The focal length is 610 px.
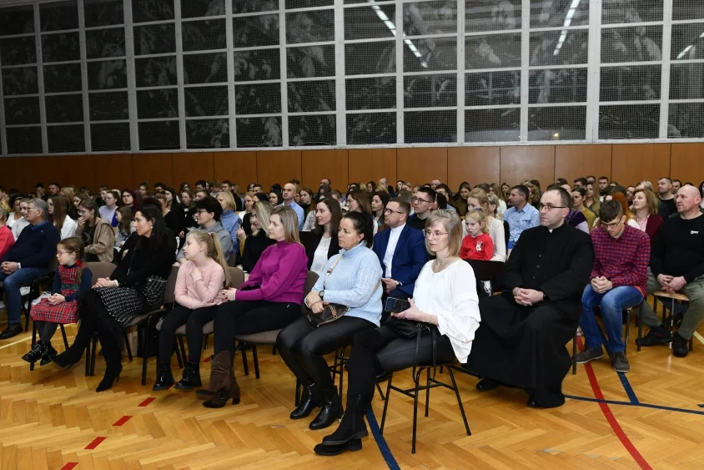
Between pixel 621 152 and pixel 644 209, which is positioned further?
pixel 621 152

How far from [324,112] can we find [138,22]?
19.6ft

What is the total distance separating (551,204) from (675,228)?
1.82 m

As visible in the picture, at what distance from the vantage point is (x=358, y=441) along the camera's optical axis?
3.59m

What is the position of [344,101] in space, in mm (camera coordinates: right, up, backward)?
(-203, 3501, -16018)

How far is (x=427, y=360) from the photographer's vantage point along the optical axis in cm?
363

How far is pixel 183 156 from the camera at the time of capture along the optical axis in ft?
57.0

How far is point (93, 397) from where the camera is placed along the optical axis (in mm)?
4572

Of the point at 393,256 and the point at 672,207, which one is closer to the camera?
the point at 393,256

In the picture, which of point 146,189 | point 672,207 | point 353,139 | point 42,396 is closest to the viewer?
point 42,396

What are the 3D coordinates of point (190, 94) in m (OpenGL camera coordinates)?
(-4.48, 3.90, -17.09)

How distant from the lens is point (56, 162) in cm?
1855

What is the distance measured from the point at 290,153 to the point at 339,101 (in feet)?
6.42

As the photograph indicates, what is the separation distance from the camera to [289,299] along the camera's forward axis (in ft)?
14.8

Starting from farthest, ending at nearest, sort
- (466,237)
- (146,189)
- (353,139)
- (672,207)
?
(353,139)
(146,189)
(672,207)
(466,237)

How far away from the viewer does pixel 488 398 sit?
4.39 meters

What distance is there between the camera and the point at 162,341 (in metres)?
4.62

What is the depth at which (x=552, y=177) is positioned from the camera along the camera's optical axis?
49.5ft

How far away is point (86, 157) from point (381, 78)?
30.2ft

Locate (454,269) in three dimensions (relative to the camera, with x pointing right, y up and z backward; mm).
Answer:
(628, -210, -3711)

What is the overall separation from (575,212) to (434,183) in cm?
556

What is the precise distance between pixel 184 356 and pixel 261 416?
1.41 m

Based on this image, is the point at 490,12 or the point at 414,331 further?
the point at 490,12
